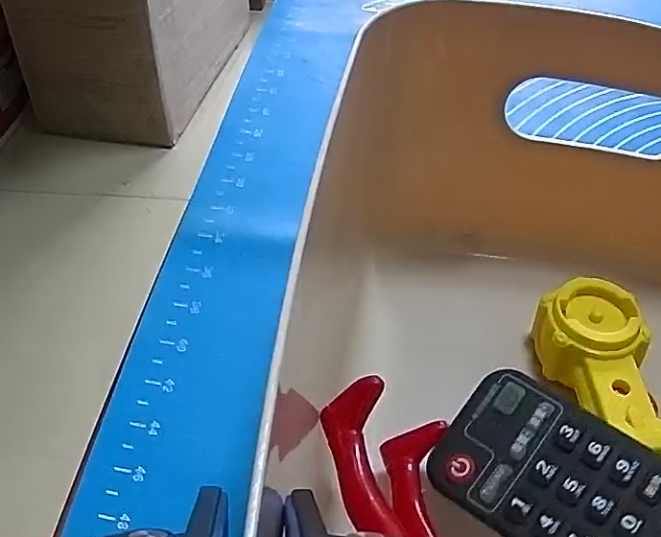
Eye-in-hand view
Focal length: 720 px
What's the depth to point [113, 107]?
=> 1.036 m.
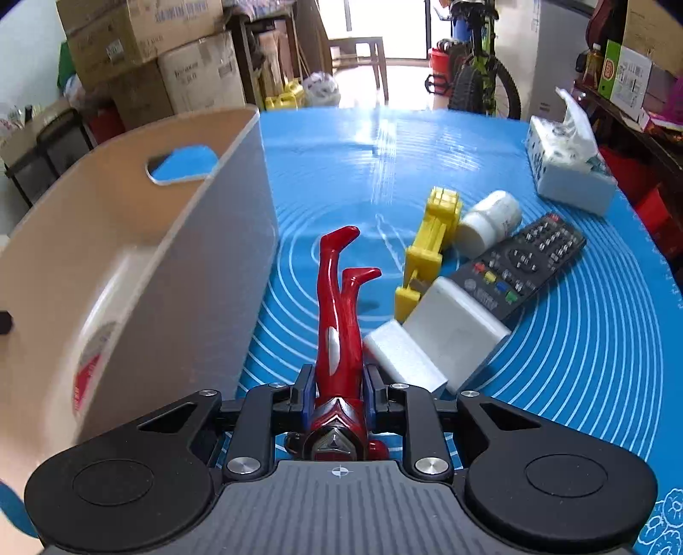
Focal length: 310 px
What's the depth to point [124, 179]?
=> 0.242 m.
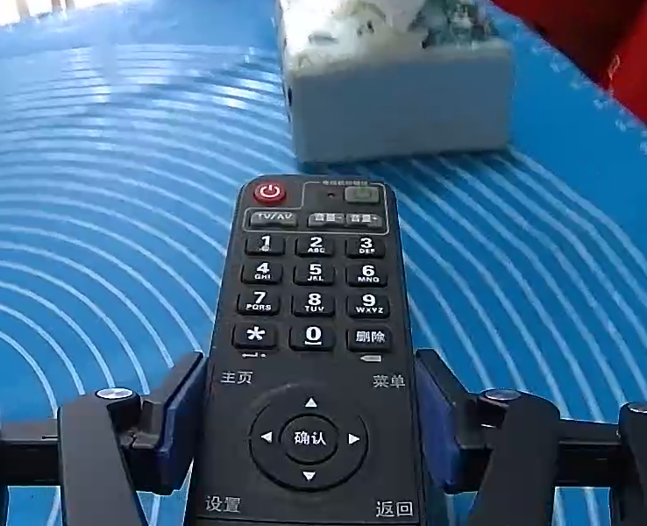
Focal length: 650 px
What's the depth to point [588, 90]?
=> 0.311 m.
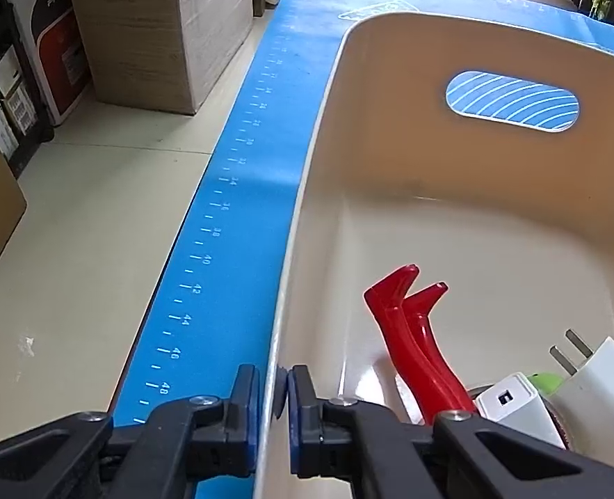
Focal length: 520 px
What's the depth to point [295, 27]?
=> 0.436 m.
